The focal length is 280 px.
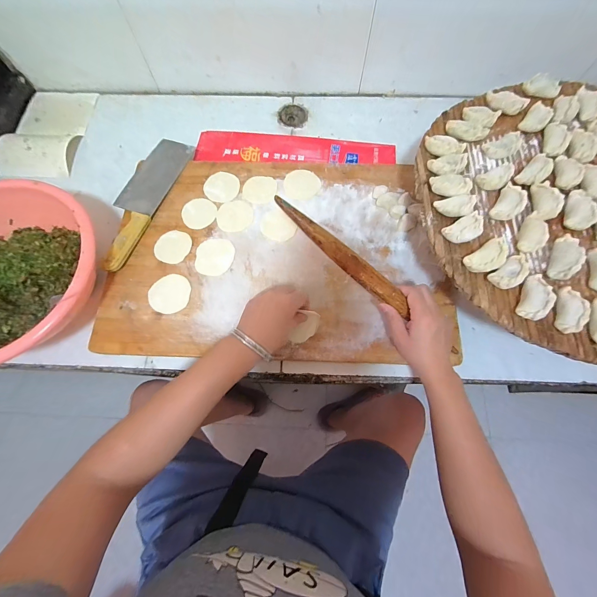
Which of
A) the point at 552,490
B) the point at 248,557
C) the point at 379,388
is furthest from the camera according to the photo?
the point at 552,490

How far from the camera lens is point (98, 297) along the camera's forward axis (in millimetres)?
467

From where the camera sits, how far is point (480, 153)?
42.5 cm

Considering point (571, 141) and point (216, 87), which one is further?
point (216, 87)

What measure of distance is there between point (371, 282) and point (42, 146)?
69.4 centimetres

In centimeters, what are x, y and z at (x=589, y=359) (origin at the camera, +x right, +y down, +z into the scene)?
(33.1, 6.9, 32.5)

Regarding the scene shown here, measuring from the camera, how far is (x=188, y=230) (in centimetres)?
49.3

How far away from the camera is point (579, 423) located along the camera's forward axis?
1.154 metres

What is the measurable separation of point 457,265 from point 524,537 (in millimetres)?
291

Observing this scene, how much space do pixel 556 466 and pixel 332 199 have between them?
1572 mm

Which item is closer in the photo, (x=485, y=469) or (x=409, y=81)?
(x=485, y=469)

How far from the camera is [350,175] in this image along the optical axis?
530 mm

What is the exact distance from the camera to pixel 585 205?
1.213 ft

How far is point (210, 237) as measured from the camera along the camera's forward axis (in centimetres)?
49.0

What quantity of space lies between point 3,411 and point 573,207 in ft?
5.902

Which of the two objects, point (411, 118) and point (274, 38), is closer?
point (274, 38)

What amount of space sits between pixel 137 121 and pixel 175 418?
0.616 m

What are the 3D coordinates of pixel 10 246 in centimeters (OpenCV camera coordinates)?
(-46.2, -8.3, 45.2)

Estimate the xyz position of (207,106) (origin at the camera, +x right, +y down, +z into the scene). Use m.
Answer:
(-0.199, -0.421, 0.620)

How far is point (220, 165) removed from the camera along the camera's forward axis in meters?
0.541

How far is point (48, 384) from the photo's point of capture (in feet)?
3.554

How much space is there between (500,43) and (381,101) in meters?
0.234

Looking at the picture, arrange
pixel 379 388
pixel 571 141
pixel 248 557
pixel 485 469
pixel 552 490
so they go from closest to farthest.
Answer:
pixel 248 557
pixel 485 469
pixel 571 141
pixel 379 388
pixel 552 490
